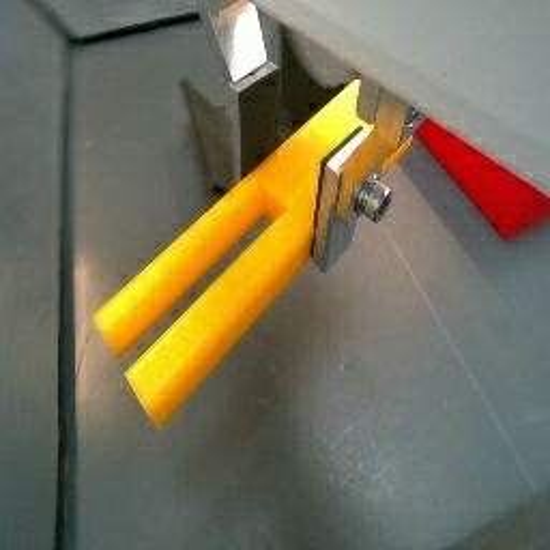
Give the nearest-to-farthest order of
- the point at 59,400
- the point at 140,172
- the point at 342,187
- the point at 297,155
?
the point at 342,187
the point at 297,155
the point at 59,400
the point at 140,172

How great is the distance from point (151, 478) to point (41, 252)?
151mm

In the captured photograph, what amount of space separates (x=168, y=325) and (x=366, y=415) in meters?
0.140

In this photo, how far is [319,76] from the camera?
272 mm

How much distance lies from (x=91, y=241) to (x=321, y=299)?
18.9 cm

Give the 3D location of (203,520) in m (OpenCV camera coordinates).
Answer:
(-0.036, 0.099, 0.181)

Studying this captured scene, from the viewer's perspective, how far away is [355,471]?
192 mm

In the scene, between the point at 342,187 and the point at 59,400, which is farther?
the point at 59,400

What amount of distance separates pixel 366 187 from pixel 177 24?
0.439 meters

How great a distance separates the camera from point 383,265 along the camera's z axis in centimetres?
25.8

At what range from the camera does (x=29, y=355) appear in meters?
0.204

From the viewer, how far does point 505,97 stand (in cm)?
5.2

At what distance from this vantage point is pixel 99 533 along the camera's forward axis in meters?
0.179

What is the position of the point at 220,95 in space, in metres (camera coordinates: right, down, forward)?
(-0.053, -0.150, 0.369)

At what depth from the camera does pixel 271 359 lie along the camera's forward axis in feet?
0.735

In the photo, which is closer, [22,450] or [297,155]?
[297,155]

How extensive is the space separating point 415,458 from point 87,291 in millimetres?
240

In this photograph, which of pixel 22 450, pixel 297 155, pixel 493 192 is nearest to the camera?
pixel 297 155

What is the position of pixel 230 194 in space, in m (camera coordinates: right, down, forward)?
(-0.016, -0.026, 0.141)

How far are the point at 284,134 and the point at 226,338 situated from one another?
23.9cm

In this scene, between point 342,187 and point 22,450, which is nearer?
point 342,187

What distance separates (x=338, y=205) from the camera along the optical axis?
0.112 m

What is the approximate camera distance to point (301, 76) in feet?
0.963
